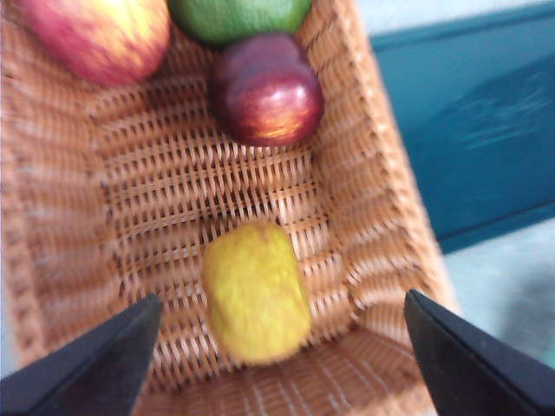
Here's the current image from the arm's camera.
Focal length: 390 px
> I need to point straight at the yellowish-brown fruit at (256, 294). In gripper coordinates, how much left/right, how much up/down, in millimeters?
14 mm to the left; 33 mm down
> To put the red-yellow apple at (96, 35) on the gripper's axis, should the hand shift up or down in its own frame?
up
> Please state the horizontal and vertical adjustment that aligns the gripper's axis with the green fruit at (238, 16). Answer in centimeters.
2.6 cm to the left; 9.4 cm up
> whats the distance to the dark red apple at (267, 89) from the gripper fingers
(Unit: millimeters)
121 mm
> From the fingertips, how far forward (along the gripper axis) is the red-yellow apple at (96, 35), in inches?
4.2 in
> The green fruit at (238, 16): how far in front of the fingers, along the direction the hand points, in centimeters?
13.8 cm
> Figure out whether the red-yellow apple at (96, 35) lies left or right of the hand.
left
